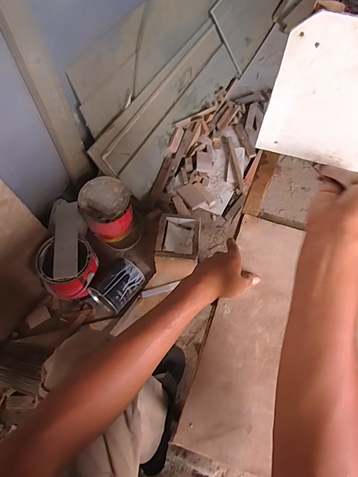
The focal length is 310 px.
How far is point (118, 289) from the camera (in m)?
0.838
